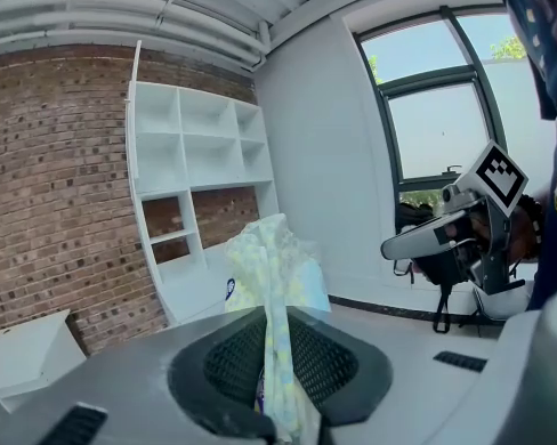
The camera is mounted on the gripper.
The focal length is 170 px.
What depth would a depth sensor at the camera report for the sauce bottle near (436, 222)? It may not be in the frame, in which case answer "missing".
missing

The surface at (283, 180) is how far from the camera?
5.4 feet.

